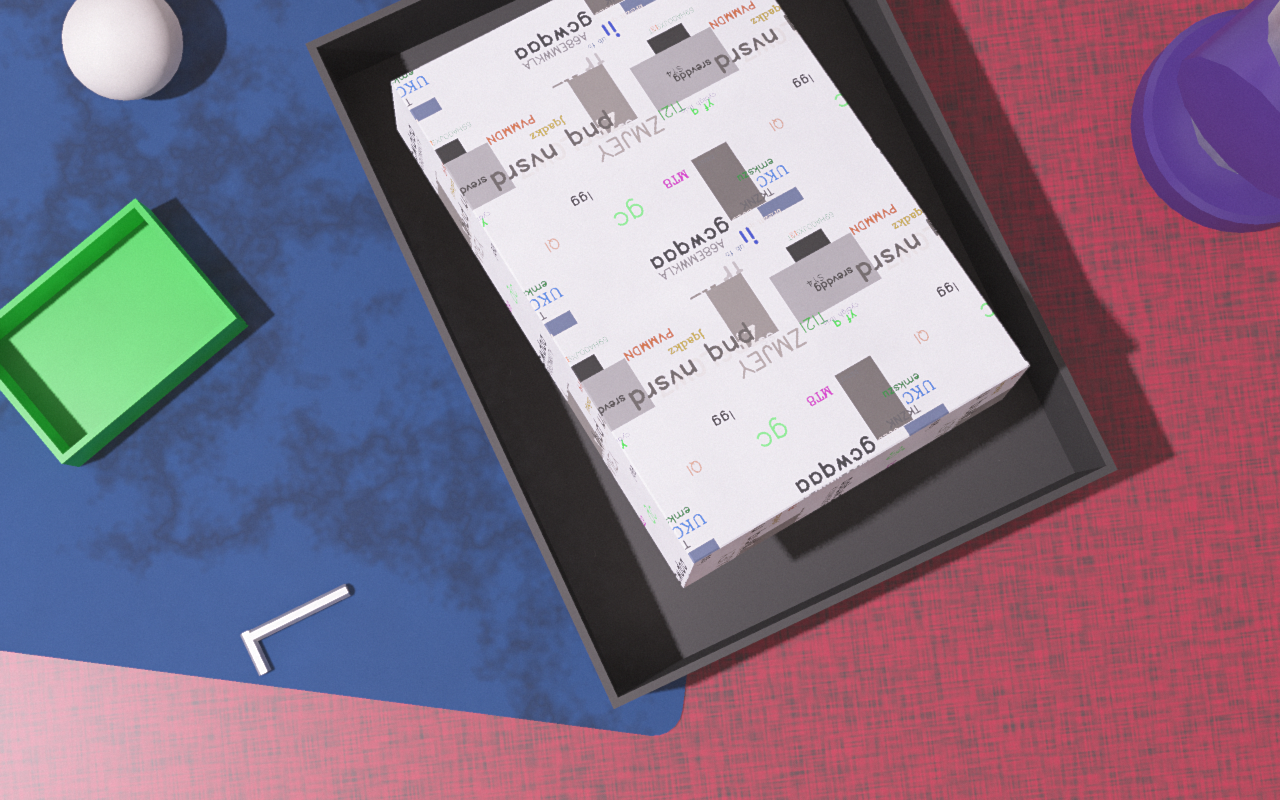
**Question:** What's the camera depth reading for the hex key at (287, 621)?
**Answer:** Around 106.0cm.

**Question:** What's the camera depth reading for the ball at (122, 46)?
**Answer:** Around 103.2cm.

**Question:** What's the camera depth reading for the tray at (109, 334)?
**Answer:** Around 107.9cm.

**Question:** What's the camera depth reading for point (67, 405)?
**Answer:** Around 107.5cm.

